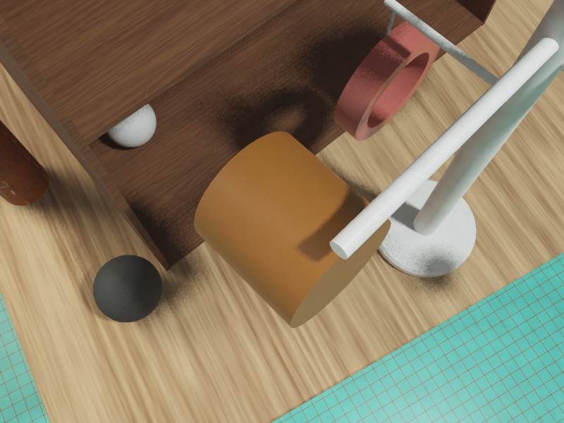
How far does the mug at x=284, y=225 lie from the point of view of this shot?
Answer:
~0.290 m
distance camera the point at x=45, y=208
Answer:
~0.635 m
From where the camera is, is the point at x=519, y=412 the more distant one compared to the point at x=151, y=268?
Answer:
yes
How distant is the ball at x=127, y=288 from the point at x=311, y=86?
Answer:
~0.321 m
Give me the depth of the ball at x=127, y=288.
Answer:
~0.537 m
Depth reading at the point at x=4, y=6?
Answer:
~0.377 m
